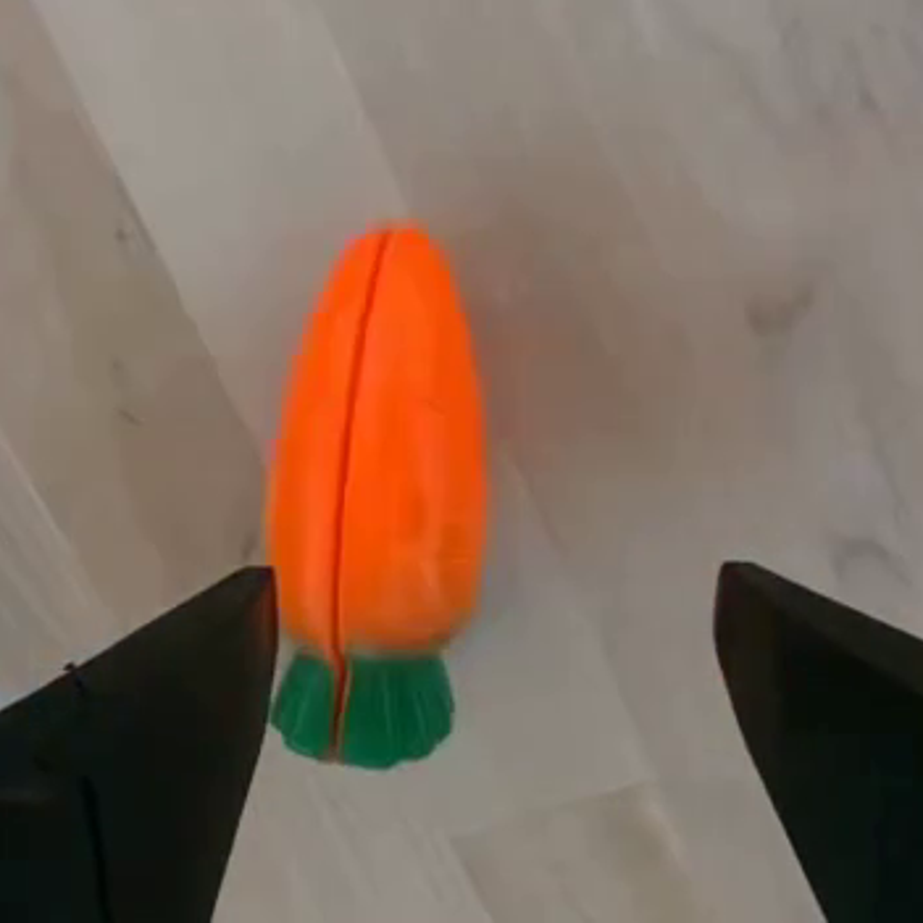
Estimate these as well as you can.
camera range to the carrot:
0.13 m
